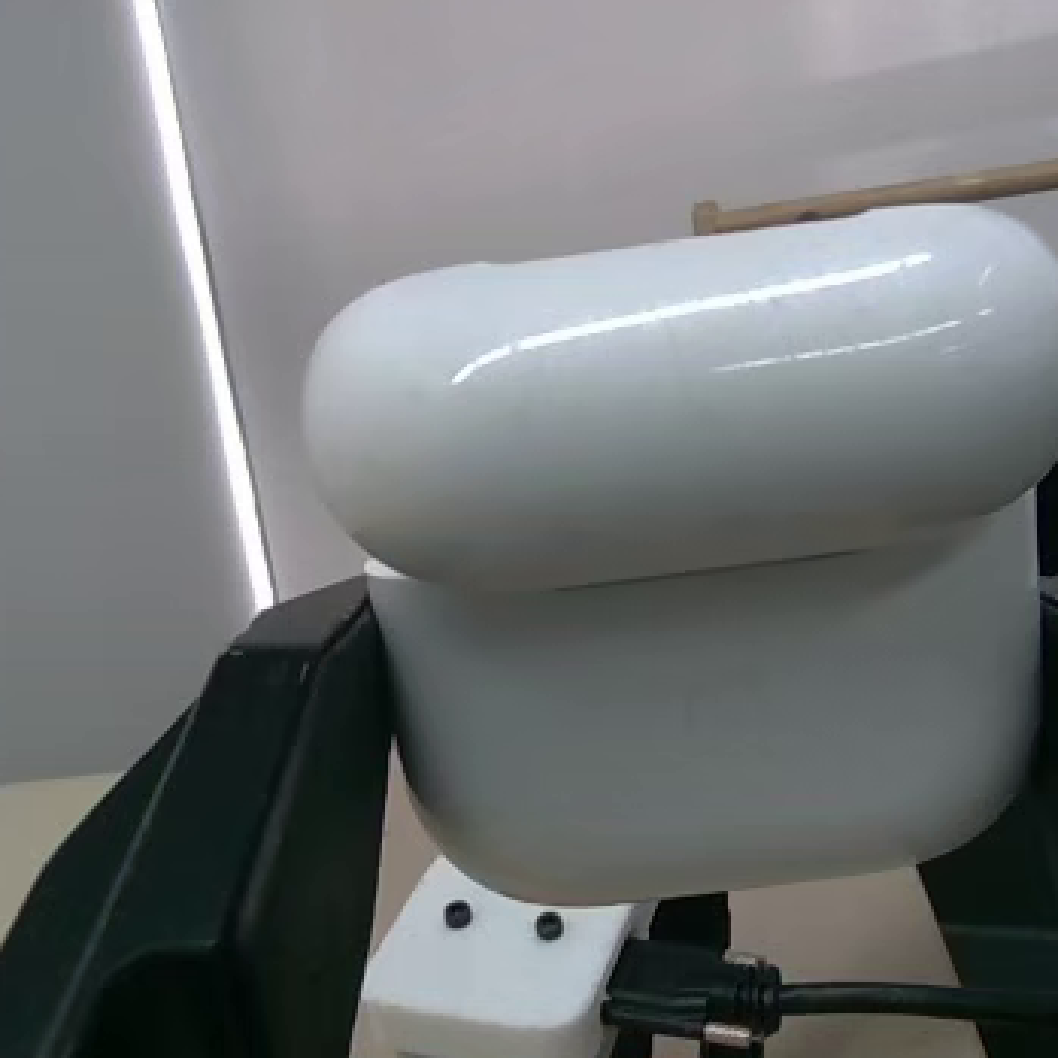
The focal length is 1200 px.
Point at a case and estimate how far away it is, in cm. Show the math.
Position in the image: (695, 586)
Opposite edges: (375, 605), (1030, 523)
Size in pixels = sqrt((1030 - 375)^2 + (605 - 523)^2) = 660 px
True size: about 4.8 cm
Depth = focal length * true size / size in pixels = 1200 * 4.8 / 660 = 8.7 cm
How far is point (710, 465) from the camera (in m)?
0.074
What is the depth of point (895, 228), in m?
0.078
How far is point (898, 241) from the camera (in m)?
0.077
